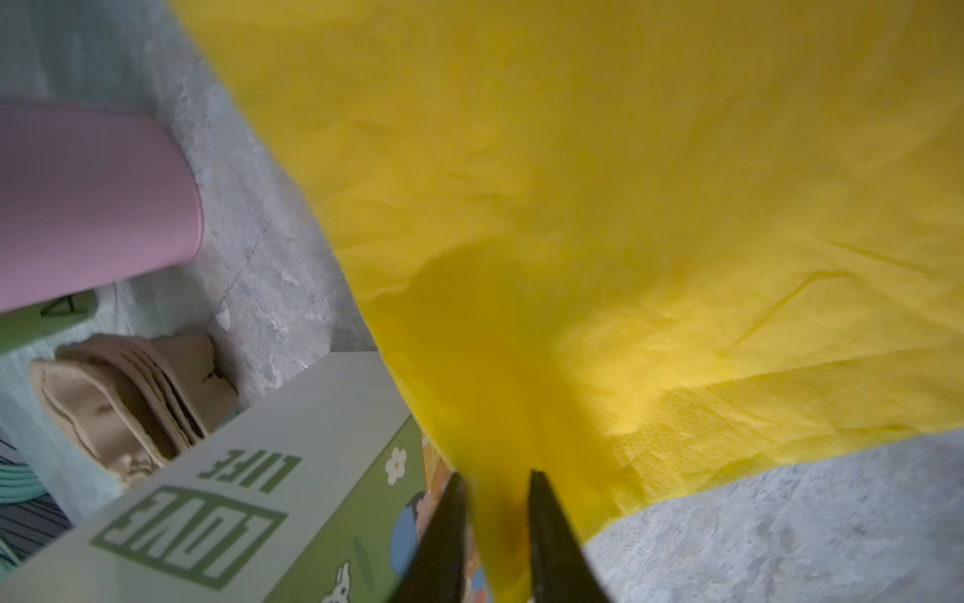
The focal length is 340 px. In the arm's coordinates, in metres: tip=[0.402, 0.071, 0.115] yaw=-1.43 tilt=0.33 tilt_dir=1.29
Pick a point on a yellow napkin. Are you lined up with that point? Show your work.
Yellow napkin: pixel (600, 234)
Where the gripper would land: (491, 490)
Error right in the picture ≈ 0.023 m
Error up in the picture ≈ 0.057 m
Picture right, in the arm's axes = (cos(yaw), sin(yaw)) = (cos(-1.43), sin(-1.43)) = (0.140, -0.990)
Picture up, in the arm's axes = (-sin(yaw), cos(yaw)) = (0.990, 0.140)
Move = error right * picture right + error up * picture up = 0.023 * (0.140, -0.990) + 0.057 * (0.990, 0.140) = (0.060, -0.015) m
New position = tip + move = (0.402, 0.071) + (0.060, -0.015) = (0.462, 0.056) m
Length of the move = sqrt(0.060^2 + (-0.015)^2) = 0.062 m
Lined up (within 0.02 m)? 0.062 >= 0.02, so no
